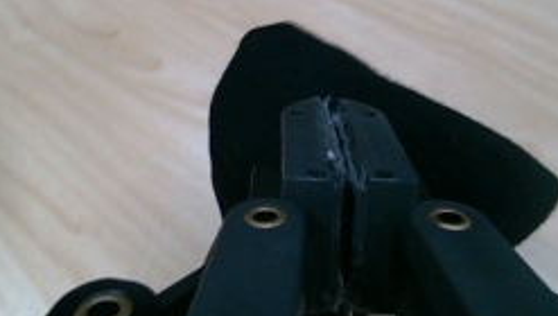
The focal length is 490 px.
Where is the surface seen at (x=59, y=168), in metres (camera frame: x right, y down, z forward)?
(-0.113, 0.005, 0.255)

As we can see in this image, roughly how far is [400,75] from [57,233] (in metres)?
0.194

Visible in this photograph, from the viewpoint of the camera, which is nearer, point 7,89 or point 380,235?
point 380,235

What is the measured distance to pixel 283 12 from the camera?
30.3 cm

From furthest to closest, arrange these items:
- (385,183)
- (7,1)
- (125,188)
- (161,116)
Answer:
(7,1), (161,116), (125,188), (385,183)

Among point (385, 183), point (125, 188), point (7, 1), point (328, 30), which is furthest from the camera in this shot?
point (7, 1)

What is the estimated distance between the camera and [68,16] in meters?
0.315

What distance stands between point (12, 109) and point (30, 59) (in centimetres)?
3.8

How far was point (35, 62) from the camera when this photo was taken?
11.65 inches

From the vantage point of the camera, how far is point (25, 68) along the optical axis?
0.293m

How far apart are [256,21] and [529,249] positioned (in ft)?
0.643

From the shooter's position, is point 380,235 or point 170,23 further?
point 170,23

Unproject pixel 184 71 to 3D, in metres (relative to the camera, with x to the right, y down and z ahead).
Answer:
(-0.055, -0.051, 0.283)

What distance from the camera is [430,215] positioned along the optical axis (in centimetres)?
7.4

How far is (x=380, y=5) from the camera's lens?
301 mm

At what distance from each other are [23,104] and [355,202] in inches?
10.06

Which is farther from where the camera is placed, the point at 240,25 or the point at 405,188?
the point at 240,25

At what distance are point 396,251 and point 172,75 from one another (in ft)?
0.747

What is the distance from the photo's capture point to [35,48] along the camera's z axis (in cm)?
30.2

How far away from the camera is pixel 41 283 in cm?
22.4

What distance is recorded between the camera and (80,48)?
0.979 feet

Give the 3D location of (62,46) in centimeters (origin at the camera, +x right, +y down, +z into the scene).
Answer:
(-13.4, -6.9, 30.1)

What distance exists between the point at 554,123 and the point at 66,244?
248mm
